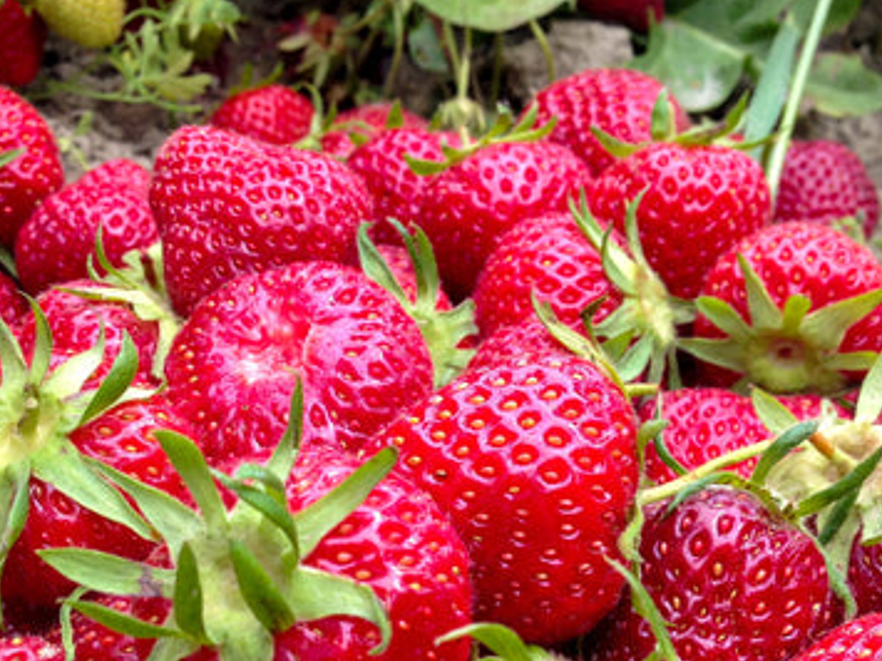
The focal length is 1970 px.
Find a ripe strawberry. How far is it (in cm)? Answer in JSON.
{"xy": [530, 485], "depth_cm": 22.9}
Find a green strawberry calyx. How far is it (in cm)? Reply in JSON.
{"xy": [227, 570], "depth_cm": 21.2}
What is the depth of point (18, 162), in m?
0.340
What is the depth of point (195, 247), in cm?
28.5
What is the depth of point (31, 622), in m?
0.249
